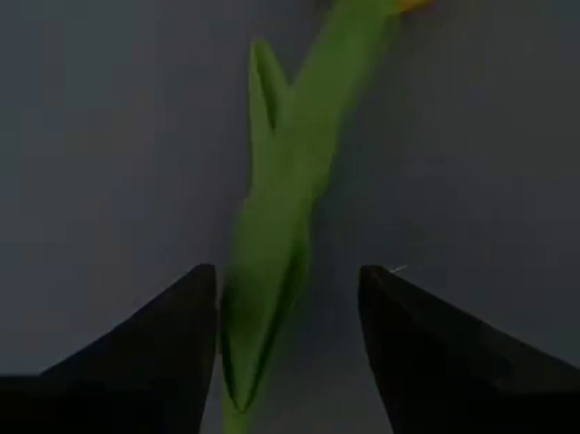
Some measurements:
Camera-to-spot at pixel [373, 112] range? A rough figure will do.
118 mm.
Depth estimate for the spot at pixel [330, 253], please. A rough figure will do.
121 mm.
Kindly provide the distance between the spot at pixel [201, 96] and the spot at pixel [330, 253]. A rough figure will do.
55 mm.
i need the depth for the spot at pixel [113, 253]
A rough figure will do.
129 mm.
